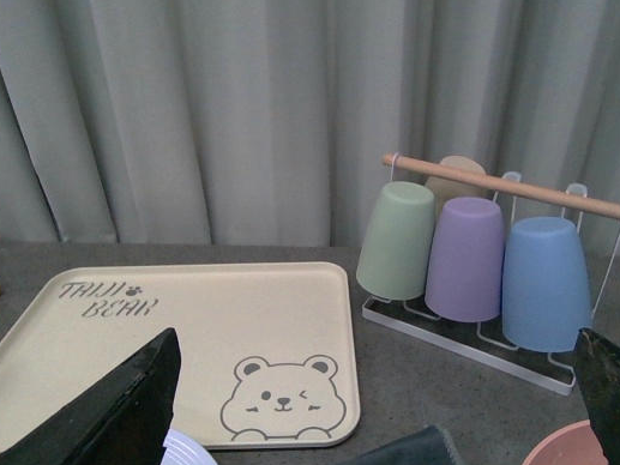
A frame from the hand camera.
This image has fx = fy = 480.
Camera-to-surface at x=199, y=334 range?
54.6 centimeters.
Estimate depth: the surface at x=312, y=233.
69.6 centimeters.
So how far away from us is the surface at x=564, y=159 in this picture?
61.6 centimeters.
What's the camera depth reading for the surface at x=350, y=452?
40.7 centimeters.
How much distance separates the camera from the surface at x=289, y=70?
57.4 centimeters.
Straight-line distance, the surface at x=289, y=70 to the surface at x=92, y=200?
34.0 centimeters.
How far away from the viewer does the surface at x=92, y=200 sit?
68.6 centimeters.
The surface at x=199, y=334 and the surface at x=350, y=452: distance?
22.4 centimeters.
